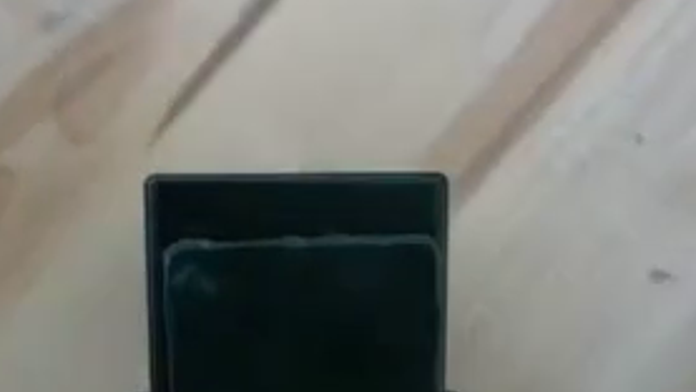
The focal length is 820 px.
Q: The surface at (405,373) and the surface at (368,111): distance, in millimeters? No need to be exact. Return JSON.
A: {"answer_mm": 53}
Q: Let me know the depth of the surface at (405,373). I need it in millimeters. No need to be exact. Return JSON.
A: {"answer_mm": 92}
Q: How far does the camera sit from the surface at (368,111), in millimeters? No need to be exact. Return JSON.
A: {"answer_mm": 132}
